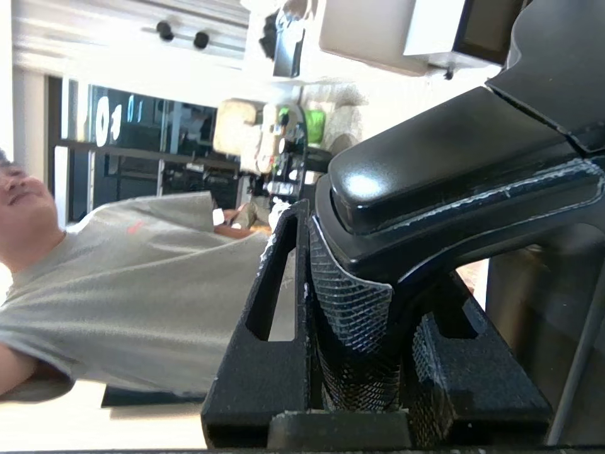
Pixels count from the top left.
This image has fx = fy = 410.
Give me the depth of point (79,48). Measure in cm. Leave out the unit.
360.7

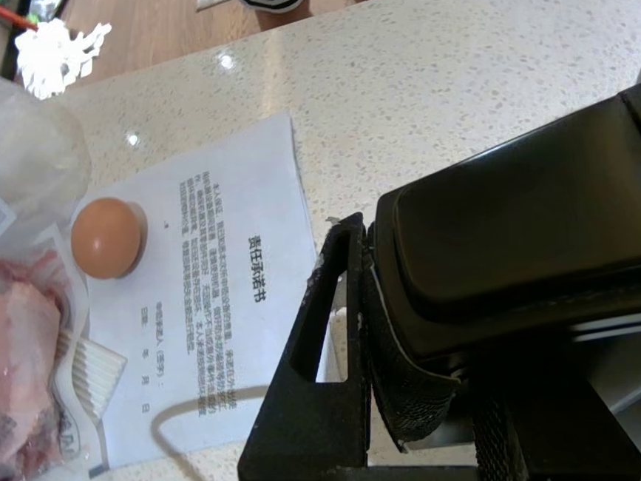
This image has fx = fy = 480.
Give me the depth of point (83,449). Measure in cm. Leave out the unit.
32.5

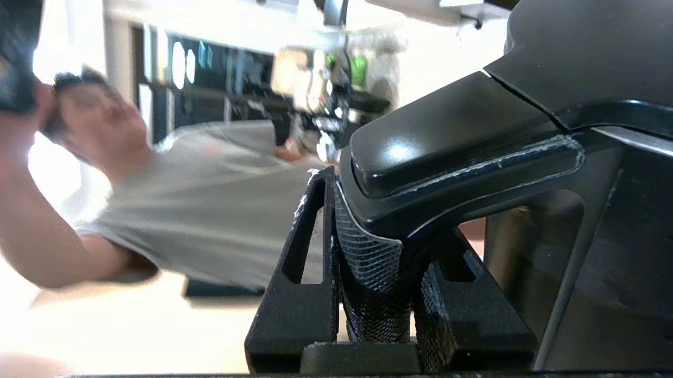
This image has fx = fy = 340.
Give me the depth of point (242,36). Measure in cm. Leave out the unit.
374.3

